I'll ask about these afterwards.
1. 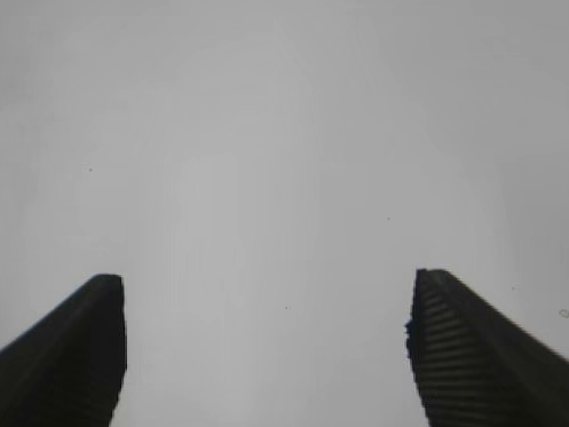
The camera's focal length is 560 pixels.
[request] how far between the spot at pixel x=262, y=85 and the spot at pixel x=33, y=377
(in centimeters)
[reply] 42.7
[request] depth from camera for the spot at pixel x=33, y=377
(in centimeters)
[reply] 8.0
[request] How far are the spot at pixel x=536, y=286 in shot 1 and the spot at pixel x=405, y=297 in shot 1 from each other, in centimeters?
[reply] 8.9
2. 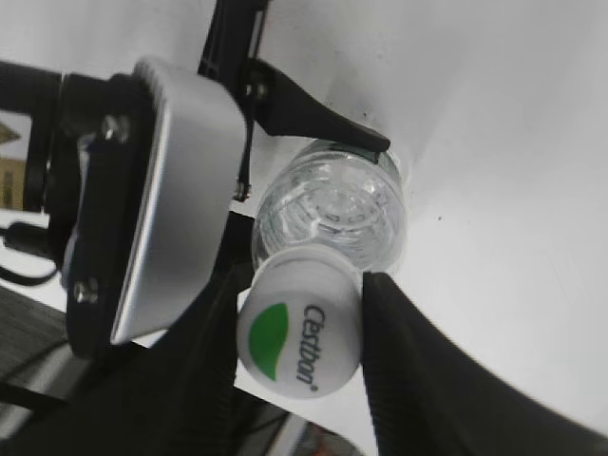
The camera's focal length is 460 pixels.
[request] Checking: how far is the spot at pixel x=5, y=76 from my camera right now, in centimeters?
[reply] 15.5
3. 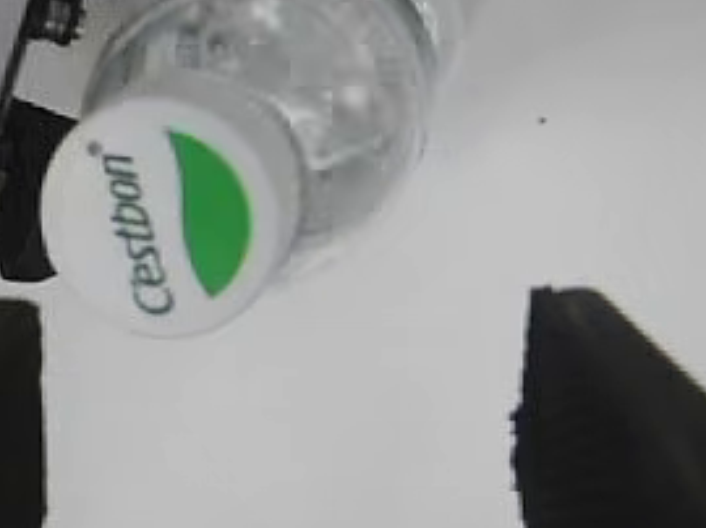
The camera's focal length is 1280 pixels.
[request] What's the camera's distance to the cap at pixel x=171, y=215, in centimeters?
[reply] 15.6
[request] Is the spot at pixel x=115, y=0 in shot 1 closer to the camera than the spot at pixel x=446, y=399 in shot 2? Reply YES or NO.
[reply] NO
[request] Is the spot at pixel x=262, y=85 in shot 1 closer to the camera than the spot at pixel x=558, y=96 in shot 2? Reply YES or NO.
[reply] NO
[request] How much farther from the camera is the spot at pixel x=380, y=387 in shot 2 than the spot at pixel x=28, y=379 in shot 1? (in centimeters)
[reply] 2.1
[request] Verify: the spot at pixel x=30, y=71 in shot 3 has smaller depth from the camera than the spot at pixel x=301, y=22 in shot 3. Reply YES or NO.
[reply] NO
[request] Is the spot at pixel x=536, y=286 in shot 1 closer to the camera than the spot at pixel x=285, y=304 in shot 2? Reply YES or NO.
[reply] NO
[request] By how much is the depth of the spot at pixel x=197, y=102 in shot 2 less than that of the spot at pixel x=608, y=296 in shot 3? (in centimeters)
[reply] 22.9
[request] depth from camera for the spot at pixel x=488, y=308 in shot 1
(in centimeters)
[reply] 10.1
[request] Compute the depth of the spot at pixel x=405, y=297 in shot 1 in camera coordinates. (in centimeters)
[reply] 37.5
